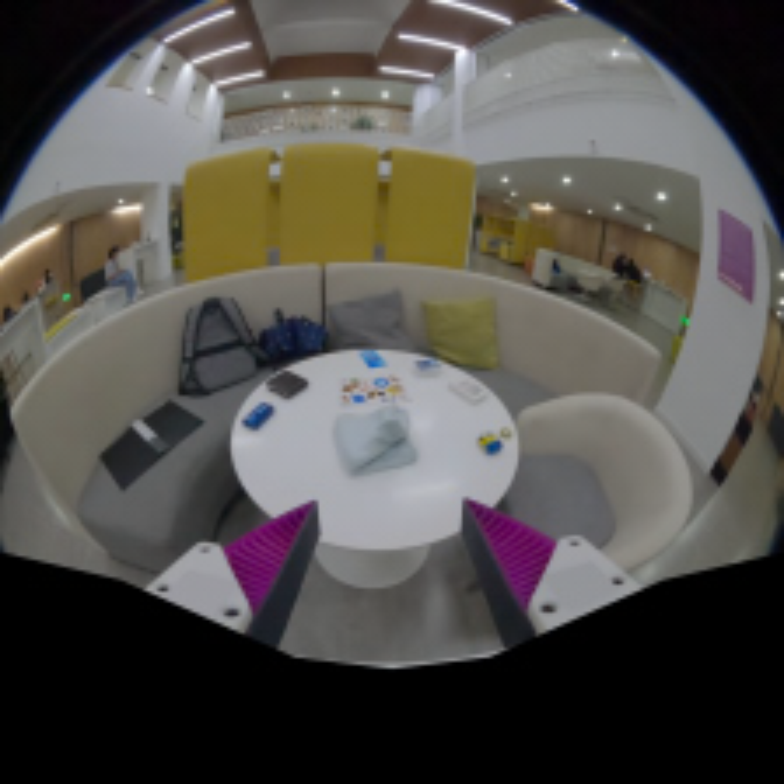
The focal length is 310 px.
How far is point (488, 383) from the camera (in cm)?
155.9
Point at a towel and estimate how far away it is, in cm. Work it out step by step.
Location: (372, 442)
Opposite edges: (337, 448), (409, 433)
Size in pixels = √((409 - 337)² + (448 - 433)²) = 74 px
Actual size ≈ 17.9 cm
Depth = focal length × actual size / size in pixels = 310 × 17.9 / 74 = 75.0 cm
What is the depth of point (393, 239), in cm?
170.5
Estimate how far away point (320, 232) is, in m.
1.564
